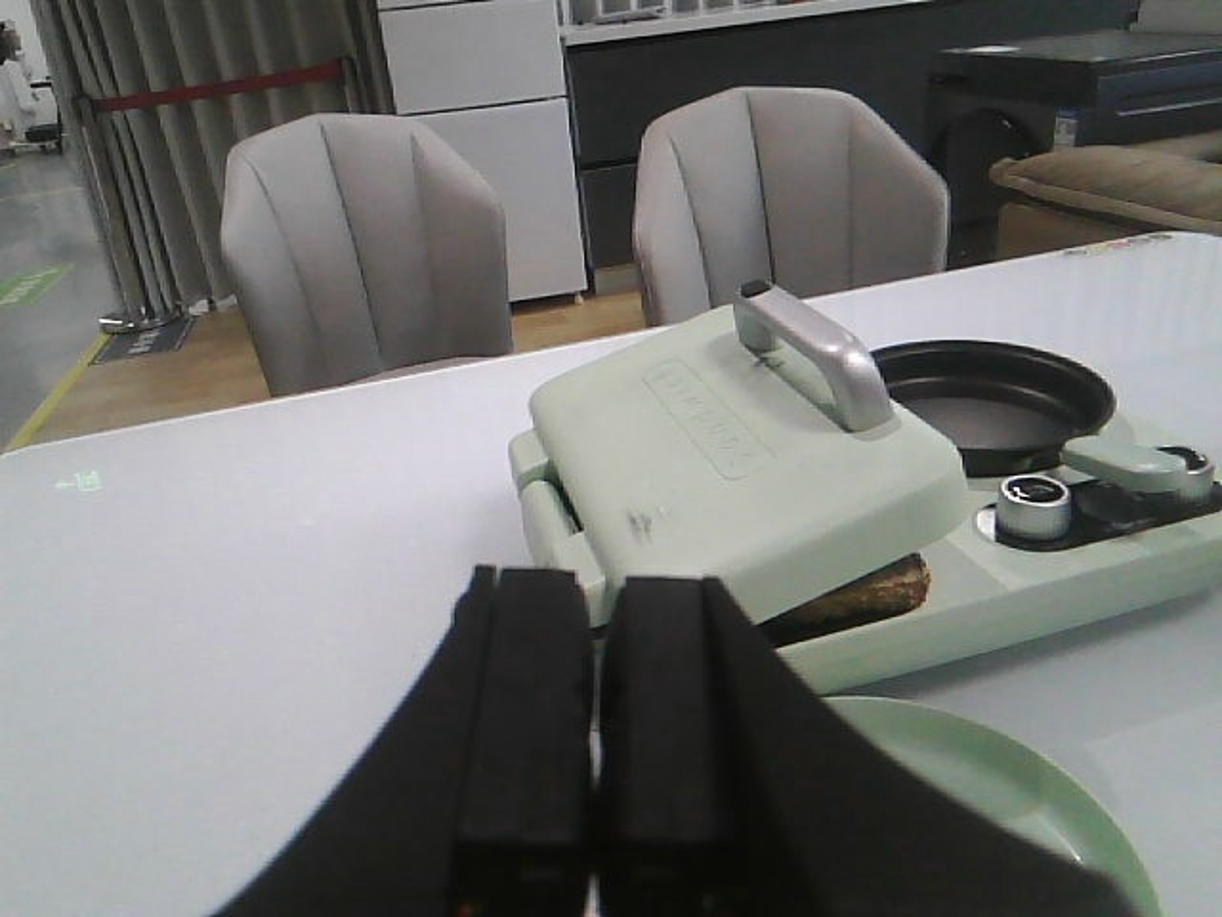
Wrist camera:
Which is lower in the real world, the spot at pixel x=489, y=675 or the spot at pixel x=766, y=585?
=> spot at pixel x=766, y=585
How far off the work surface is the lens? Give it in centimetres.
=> 32.9
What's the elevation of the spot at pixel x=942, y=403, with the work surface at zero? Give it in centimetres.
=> 5.4
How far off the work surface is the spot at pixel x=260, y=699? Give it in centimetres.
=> 0.0
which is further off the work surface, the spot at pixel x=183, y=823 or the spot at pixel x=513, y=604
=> spot at pixel x=513, y=604
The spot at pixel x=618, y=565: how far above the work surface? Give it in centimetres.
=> 9.5
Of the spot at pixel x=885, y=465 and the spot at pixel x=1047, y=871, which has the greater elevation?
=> spot at pixel x=1047, y=871
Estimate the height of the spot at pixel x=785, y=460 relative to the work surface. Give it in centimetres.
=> 11.9
